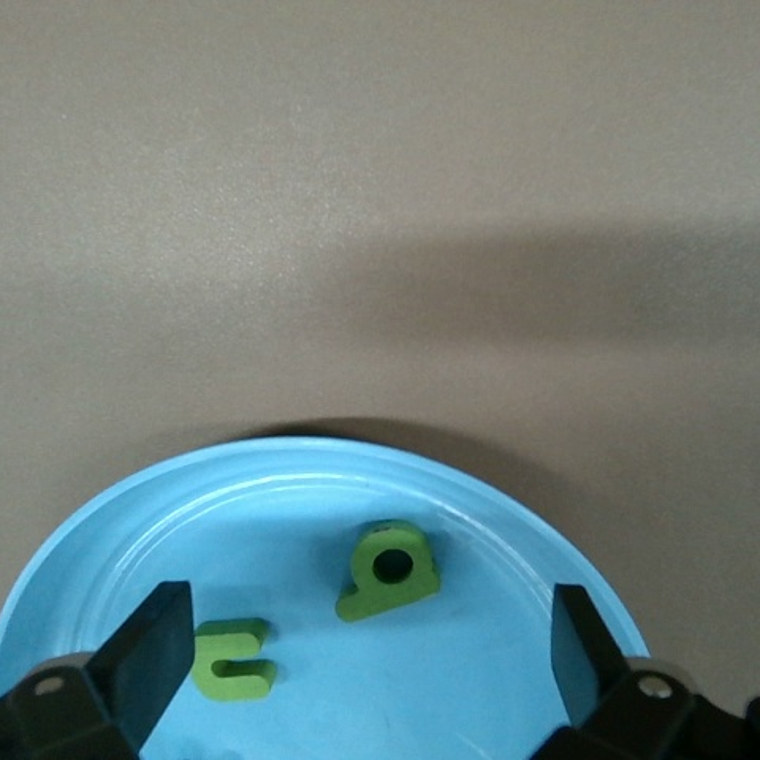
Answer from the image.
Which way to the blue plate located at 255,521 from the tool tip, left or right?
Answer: left
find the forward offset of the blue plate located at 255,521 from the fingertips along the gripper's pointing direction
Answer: 2.0cm
